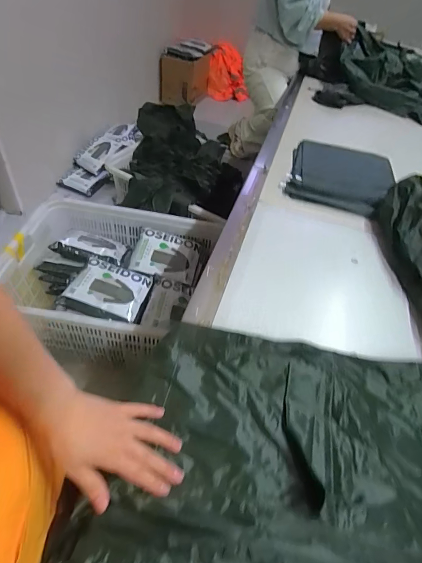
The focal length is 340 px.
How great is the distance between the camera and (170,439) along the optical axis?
16.45 inches

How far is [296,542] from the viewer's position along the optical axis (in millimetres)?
355

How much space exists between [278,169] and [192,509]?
81.2 cm

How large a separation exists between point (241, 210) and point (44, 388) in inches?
22.94

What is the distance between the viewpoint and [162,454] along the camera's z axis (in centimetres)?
40.7

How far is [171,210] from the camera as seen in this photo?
1.46 metres

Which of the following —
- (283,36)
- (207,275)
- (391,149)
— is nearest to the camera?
(207,275)

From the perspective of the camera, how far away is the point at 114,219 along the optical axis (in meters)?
1.42

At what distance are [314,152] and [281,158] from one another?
0.11 m

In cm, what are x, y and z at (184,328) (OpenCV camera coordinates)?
(-4.2, 7.5, 53.5)

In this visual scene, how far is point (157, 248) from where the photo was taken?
1.36 meters

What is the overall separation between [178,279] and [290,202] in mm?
579

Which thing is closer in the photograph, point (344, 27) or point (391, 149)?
point (391, 149)

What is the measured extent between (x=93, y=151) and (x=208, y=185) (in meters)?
0.96

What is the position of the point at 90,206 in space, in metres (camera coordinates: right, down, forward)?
(-0.494, -0.306, 1.388)

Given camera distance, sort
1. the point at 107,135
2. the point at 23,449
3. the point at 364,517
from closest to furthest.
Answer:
1. the point at 23,449
2. the point at 364,517
3. the point at 107,135

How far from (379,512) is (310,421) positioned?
4.72 inches

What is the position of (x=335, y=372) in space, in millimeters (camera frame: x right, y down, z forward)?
(185, 135, 503)

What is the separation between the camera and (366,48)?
4.872 ft

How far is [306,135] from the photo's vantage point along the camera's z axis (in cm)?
111.8

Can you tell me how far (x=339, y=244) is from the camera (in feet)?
2.44

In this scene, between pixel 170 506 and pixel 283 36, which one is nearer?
pixel 170 506

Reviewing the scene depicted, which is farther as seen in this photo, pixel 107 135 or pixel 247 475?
pixel 107 135
